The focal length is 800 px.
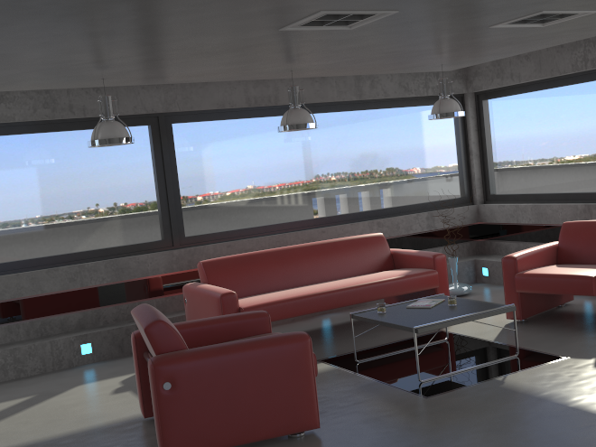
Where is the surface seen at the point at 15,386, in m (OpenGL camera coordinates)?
(-2.59, -1.49, -7.42)

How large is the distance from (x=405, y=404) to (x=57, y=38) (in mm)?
3331

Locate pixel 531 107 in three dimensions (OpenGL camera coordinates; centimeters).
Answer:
(289, 144, -986)

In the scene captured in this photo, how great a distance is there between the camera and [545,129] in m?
9.70

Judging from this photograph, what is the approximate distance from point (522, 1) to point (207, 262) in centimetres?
426

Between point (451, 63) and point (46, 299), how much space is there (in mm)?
4839

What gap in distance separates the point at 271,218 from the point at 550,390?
15.0 ft

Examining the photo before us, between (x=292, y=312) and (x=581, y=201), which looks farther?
(x=581, y=201)

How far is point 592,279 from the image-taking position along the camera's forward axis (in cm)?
700

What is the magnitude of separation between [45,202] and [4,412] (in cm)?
244

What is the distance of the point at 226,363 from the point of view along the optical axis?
497 cm

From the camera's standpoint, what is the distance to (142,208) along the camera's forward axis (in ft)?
28.6

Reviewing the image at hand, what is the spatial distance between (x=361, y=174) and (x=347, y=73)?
194 centimetres

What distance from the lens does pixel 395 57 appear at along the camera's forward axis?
7371 mm

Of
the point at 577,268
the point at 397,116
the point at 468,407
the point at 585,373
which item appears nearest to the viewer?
the point at 468,407

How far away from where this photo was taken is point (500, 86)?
32.9ft

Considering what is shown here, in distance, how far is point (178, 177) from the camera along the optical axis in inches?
351

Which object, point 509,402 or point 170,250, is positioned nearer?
point 509,402

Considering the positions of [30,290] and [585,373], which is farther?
[30,290]

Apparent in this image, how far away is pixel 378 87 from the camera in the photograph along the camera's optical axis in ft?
32.6

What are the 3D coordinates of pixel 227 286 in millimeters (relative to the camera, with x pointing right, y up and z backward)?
(-713, -637, -8092)

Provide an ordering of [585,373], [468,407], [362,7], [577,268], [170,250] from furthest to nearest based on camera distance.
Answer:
[170,250] → [577,268] → [585,373] → [468,407] → [362,7]

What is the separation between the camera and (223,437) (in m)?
4.98
